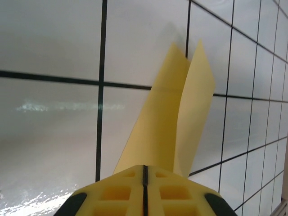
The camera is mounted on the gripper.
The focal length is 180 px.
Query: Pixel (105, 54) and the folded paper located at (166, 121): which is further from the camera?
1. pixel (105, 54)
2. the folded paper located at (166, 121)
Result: 2.
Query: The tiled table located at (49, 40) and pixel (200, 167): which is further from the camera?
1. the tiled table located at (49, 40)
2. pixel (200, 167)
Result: 2.
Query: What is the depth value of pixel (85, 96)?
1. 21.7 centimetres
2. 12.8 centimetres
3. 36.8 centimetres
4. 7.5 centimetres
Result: 2.
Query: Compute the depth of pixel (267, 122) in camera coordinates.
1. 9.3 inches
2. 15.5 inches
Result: 2.
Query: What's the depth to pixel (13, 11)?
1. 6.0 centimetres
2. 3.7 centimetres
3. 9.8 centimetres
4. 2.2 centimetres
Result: 3.
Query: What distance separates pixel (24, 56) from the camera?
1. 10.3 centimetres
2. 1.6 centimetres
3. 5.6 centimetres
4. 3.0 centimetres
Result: 1.
